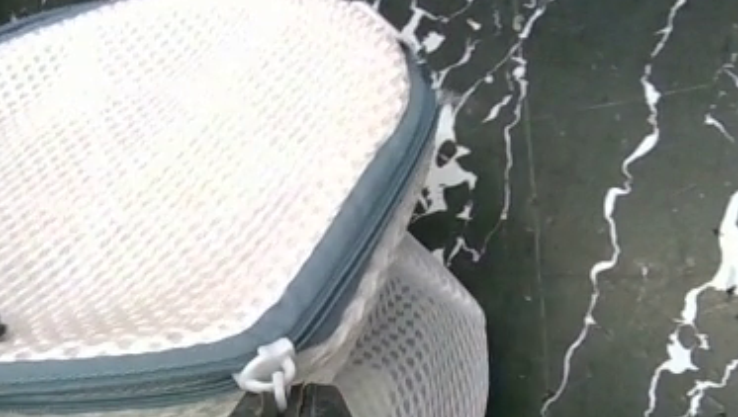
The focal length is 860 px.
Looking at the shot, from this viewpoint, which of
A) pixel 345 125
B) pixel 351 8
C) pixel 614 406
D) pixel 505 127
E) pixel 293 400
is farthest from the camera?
pixel 505 127

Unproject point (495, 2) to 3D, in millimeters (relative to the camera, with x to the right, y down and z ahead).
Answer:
(43, -70, 307)

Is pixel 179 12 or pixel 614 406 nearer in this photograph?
pixel 179 12

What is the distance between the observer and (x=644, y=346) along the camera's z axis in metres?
0.27

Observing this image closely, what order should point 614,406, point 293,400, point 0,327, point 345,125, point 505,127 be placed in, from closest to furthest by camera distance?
point 293,400
point 0,327
point 345,125
point 614,406
point 505,127

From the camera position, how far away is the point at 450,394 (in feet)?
0.70

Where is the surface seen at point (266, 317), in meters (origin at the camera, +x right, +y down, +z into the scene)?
(-0.017, 0.018, 0.141)

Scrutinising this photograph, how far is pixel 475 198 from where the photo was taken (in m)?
0.29

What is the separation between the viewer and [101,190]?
0.585 ft

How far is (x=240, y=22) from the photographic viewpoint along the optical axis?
0.20 metres

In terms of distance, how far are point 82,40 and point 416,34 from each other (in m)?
0.14

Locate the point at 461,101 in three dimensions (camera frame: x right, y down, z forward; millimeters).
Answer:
(32, -36, 303)

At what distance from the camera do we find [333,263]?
0.15m

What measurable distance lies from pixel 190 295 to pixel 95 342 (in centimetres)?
1.9

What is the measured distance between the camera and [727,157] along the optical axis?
0.27 m

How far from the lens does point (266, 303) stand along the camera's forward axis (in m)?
0.14

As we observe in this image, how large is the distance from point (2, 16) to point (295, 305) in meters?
0.31

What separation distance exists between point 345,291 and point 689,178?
0.16 metres

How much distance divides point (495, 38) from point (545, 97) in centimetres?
2.8

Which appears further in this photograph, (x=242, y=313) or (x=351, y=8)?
(x=351, y=8)

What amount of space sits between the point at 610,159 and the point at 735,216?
4.2 centimetres

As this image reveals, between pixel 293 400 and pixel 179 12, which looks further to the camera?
pixel 179 12

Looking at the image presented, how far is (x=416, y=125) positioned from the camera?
0.18 metres
